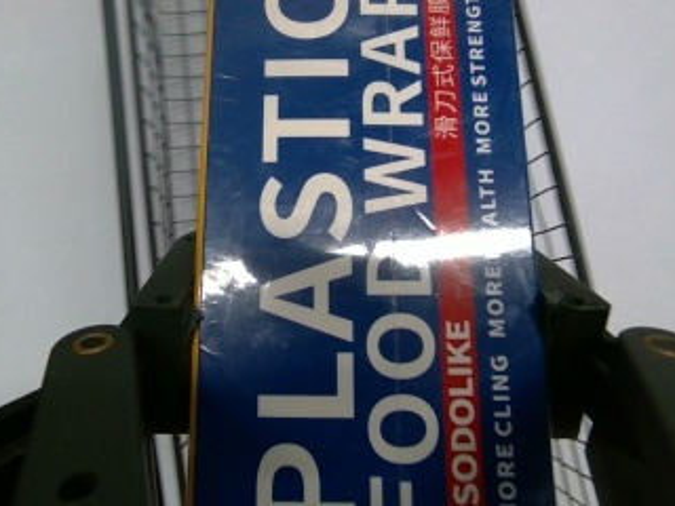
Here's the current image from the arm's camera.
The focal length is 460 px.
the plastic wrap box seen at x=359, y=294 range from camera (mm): 76
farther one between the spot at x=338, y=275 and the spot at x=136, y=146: spot at x=136, y=146
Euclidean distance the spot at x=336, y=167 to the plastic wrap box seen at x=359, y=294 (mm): 22
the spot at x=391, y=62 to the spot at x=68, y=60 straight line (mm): 245
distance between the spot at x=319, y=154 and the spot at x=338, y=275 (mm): 21
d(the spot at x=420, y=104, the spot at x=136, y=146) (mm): 197
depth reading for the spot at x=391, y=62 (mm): 84
